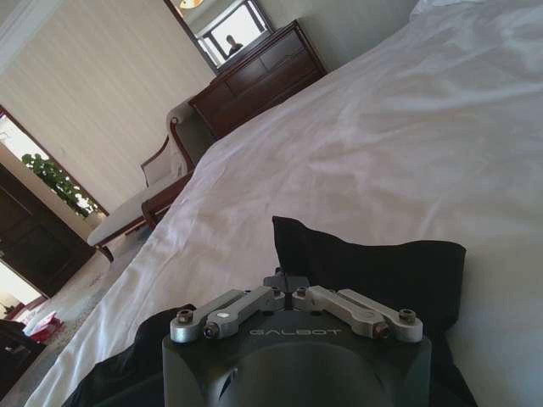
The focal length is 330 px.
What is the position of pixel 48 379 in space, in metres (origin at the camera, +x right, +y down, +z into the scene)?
(-0.391, 0.309, 0.591)

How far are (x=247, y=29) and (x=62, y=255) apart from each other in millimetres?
3842

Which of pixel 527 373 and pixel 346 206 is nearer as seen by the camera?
pixel 527 373

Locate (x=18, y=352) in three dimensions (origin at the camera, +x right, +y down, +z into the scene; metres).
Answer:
(-2.168, 1.266, 2.879)

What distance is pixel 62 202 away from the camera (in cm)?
491.0

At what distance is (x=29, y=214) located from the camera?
14.466 feet

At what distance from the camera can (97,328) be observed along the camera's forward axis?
646 mm

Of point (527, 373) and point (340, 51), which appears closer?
point (527, 373)

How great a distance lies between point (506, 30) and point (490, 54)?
0.226ft

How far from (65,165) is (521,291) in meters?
4.786

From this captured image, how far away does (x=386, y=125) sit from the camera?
549 mm

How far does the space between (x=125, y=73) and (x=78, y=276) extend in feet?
8.745

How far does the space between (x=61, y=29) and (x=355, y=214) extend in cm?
404.2

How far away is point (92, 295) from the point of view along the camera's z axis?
127.12 inches

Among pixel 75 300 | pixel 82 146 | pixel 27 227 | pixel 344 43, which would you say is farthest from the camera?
pixel 27 227

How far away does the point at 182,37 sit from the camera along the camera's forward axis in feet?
10.481

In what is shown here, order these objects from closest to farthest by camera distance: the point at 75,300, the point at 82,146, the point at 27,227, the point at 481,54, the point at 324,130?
the point at 481,54 < the point at 324,130 < the point at 75,300 < the point at 82,146 < the point at 27,227

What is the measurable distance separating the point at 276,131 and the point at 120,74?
10.375ft

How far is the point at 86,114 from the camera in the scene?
147.37 inches

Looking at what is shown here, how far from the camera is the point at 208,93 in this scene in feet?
9.686

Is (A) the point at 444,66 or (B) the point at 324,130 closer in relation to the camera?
(A) the point at 444,66

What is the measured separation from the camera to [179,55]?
10.767 feet

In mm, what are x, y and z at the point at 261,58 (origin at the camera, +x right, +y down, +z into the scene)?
(-47, -1237, 2747)
